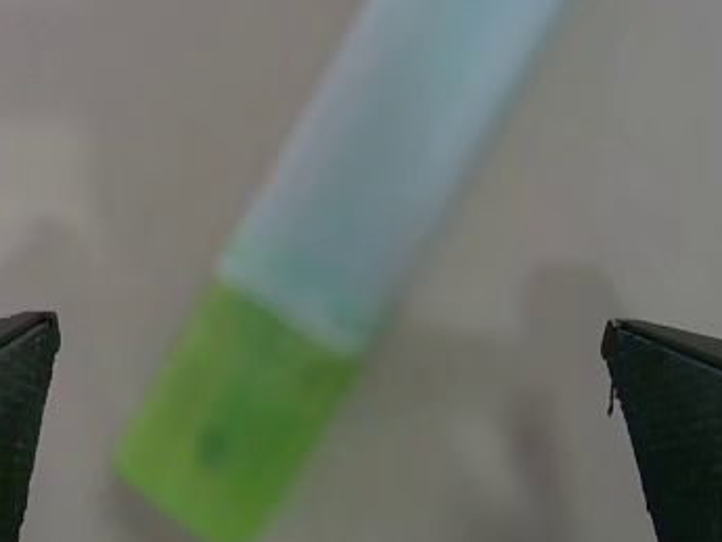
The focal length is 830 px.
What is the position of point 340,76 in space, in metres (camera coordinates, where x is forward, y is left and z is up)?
(0.126, 0.003, 0.030)

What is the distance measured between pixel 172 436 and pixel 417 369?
39 mm

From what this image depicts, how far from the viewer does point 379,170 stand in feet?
0.401

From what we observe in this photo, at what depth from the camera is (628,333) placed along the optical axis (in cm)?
9.8

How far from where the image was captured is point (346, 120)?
12.4 centimetres

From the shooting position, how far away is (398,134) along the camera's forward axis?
0.400ft

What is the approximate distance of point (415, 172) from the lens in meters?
0.122

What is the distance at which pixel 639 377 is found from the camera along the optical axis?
3.79 inches

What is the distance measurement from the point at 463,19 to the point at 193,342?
0.206ft

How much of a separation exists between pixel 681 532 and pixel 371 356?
48mm

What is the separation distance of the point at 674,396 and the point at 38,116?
117 mm

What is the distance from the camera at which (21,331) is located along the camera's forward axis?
9.0cm

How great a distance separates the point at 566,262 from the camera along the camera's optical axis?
0.117 m

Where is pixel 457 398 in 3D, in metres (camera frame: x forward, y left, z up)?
(0.119, -0.013, -0.018)

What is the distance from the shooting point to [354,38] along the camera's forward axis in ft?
0.416

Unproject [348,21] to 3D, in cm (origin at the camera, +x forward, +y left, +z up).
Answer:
(12.8, 0.2, 3.8)

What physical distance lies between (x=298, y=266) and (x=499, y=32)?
44 millimetres
